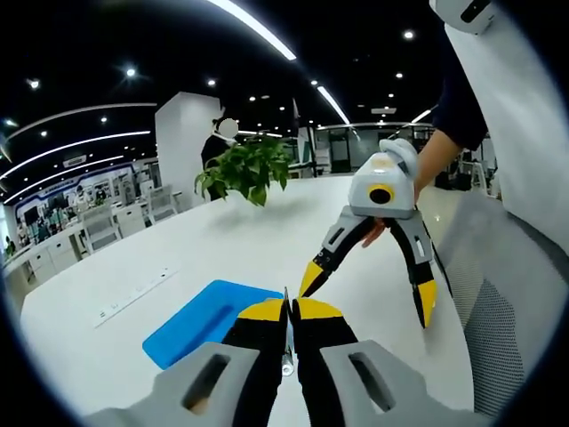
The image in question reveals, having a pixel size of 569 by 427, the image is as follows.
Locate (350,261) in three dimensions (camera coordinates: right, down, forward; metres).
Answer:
(0.131, 0.101, 0.371)

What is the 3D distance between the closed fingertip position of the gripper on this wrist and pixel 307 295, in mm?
100

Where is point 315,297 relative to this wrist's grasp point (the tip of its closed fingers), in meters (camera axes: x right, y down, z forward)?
(0.040, 0.079, 0.169)

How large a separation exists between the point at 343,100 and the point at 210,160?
5.010 m

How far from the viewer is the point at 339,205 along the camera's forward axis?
2.630 feet

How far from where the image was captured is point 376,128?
506.5cm

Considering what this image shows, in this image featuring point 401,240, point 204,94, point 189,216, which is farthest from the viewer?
point 204,94

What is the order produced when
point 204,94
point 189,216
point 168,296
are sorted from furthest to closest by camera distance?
point 204,94 → point 189,216 → point 168,296

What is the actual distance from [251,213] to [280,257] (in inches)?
17.47

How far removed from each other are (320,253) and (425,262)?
12.5 centimetres

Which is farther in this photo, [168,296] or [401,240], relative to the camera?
[168,296]

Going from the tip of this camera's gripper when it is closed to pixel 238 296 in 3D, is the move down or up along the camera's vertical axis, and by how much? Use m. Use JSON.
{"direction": "down", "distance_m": 0.066}

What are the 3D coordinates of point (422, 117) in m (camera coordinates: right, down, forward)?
(4.274, -3.065, 4.255)

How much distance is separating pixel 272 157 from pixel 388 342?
672 mm

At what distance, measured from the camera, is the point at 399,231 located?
18.8cm

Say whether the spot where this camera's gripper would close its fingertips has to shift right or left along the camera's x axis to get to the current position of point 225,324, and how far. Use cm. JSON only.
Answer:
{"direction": "left", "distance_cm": 9.8}

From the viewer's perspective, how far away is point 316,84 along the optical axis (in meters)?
3.348

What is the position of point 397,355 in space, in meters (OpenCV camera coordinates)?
(0.129, 0.167, 0.146)

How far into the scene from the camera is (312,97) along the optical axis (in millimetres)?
4137

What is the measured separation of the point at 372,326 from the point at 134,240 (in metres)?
0.922

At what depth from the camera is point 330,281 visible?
12.62 inches

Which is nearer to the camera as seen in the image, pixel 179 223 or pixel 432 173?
pixel 432 173

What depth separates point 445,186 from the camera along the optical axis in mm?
3784

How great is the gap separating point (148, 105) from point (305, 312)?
179.90 inches

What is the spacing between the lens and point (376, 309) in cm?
23.2

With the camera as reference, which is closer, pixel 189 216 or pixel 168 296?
pixel 168 296

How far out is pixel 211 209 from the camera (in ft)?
3.410
